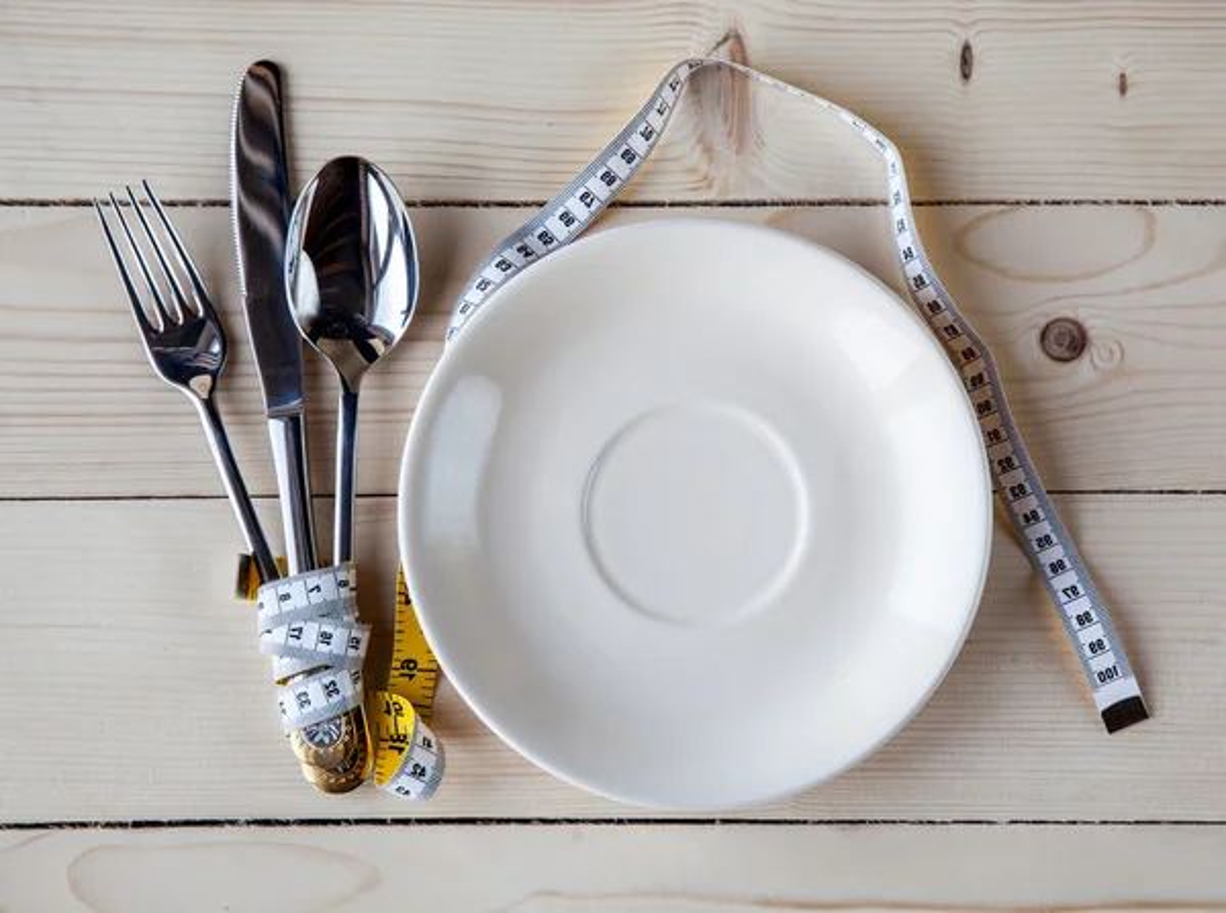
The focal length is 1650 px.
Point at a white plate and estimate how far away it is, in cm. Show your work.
Pixel: (695, 515)
Edges: (417, 409), (969, 617)
Size in the image = √((969 - 417)² + (617 - 409)²) = 590 px
Real size ≈ 19.8 cm
Depth = focal length × real size / size in the image = 1650 × 19.8 / 590 = 55.4 cm
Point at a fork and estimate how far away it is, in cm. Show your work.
Pixel: (184, 342)
Edges: (127, 190), (274, 579)
Size in the image = √((274 - 127)² + (579 - 190)²) = 416 px
Real size ≈ 14.3 cm
Depth = focal length × real size / size in the image = 1650 × 14.3 / 416 = 56.7 cm
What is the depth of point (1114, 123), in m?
0.576
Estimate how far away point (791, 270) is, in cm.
54.6
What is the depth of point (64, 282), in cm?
57.6
